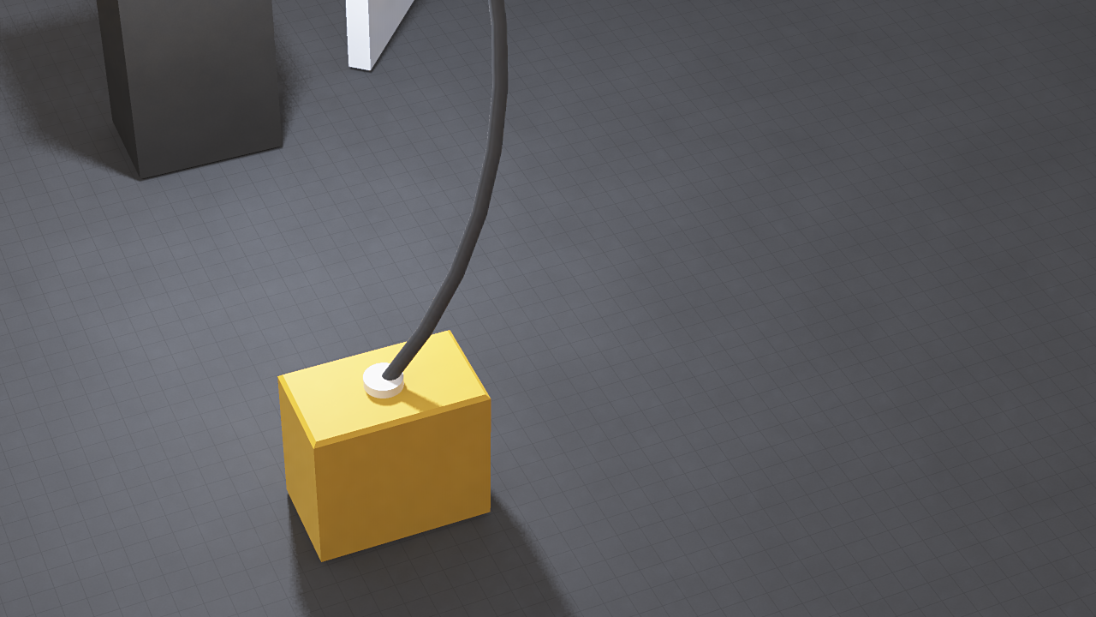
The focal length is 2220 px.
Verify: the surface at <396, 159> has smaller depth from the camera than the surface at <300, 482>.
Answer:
No.
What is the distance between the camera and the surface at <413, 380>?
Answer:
~40.6 inches.
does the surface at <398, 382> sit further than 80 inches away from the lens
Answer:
No.
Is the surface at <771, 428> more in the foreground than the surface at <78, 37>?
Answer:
Yes.
